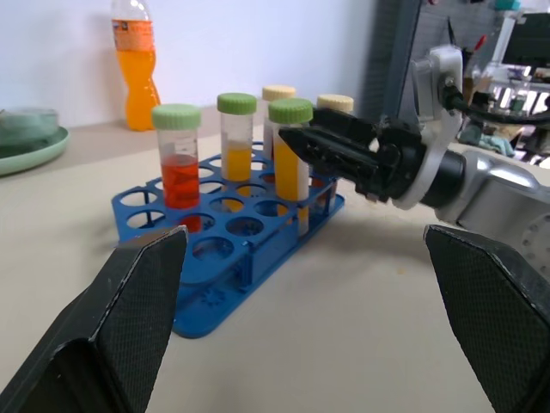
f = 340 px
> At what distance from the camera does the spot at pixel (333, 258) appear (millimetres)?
Approximately 293 millimetres.
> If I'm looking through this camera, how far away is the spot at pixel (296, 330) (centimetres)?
Approximately 22 centimetres.
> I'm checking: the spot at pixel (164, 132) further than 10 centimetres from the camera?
Yes.
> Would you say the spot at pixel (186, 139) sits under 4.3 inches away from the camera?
No.
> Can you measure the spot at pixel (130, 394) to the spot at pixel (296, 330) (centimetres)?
Approximately 17 centimetres.
